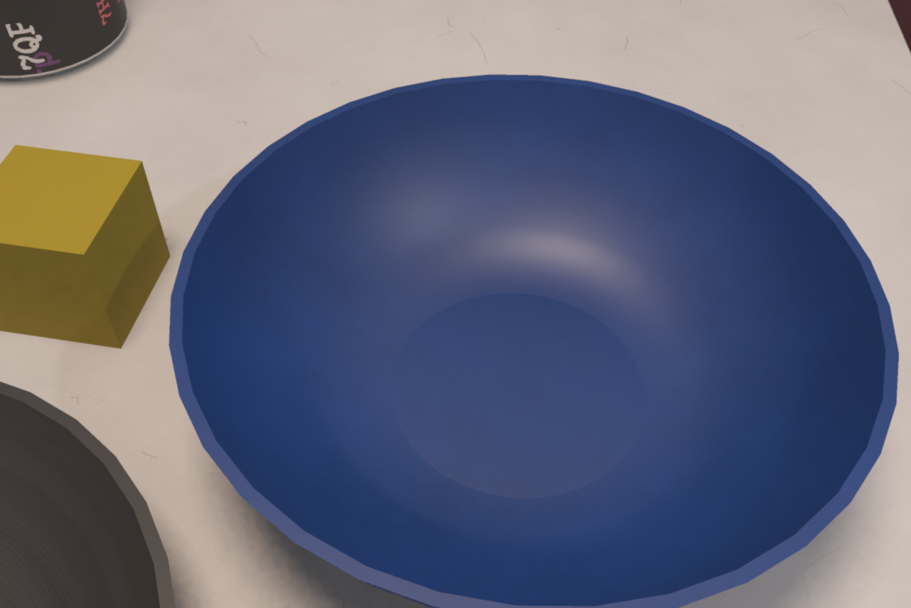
Seen from the camera, the cube near (76, 245) lies at a depth of 0.25 m.
The distance separating the spot at (373, 140) and the bowl near (533, 346) is roughly 0.08 m.
The cube near (76, 245) and the spot at (662, 271) are 0.17 m apart.
